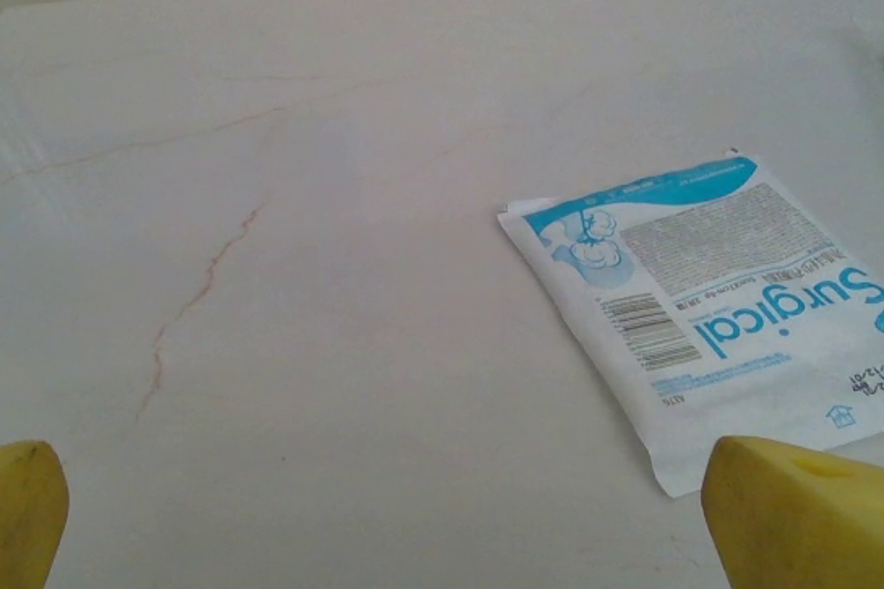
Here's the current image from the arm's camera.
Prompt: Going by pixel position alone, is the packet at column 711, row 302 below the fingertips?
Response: no

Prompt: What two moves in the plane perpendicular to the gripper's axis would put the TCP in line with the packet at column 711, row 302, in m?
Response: right 0.101, then down 0.030

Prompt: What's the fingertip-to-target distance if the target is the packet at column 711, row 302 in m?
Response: 0.143

